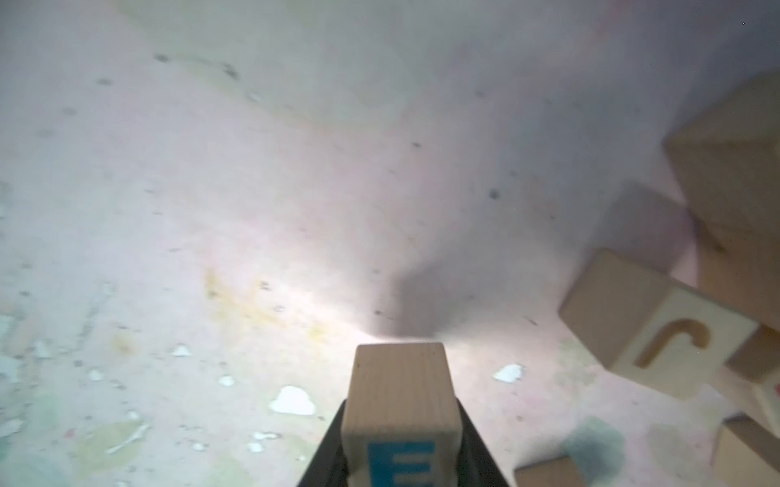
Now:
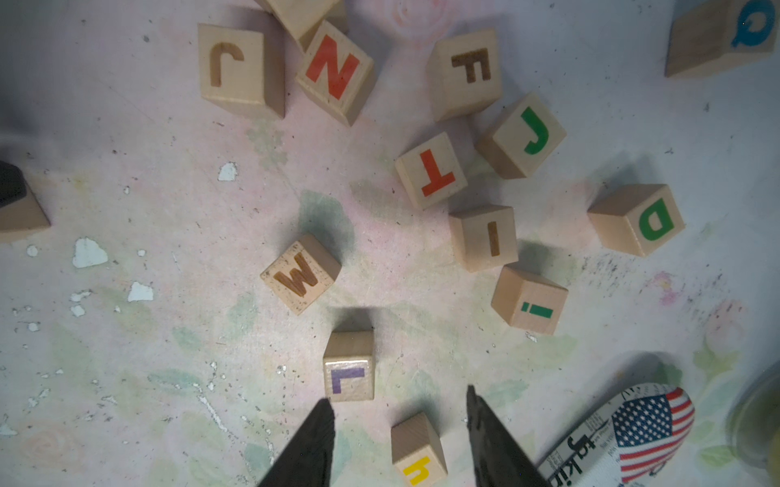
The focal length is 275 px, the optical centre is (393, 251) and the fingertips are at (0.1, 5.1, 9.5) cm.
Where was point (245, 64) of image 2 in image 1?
[703, 353]
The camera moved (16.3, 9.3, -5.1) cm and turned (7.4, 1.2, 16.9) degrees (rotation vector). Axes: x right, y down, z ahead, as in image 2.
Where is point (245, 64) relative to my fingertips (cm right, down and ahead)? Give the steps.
Match in image 1: (703, 353)
Lens distortion: small
Without the rotation = (703, 353) rotated by (-7.4, -1.2, -16.9) degrees = (722, 294)
Disparity in x = 722 - 245 = 477 px
Pixels from centre = 722 - 393 = 329 px
Depth = (focal length * move right - pixels from centre * move ahead) / disparity = (275 * 16.3 - 329 * (-5.1)) / 477 = (4482.5 - (-1677.9)) / 477 = 6160.4 / 477 = 12.9 cm
Right of the camera ~ -7.0 cm
Down from the camera ~ -8.3 cm
From the fingertips = (right, down, depth) - fingertips = (-7.0, -8.3, 12.9) - (0.1, 5.1, 9.5) = (-7.1, -13.4, 3.4) cm
Would closing now pinch that exact spot? no
